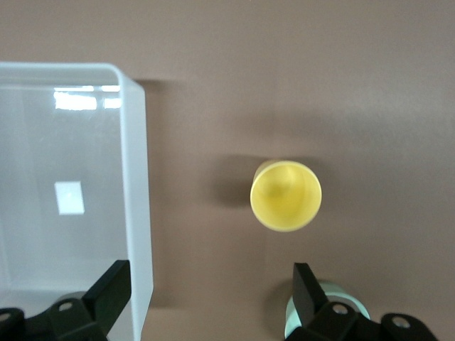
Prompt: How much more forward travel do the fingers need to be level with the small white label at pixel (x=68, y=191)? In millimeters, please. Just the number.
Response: 216

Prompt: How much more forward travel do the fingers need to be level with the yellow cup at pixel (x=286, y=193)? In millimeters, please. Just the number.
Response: 214

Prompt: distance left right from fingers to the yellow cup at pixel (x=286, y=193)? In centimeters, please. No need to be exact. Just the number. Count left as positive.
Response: -9

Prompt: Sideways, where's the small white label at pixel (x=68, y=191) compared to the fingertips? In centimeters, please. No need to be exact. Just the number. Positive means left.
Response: 21

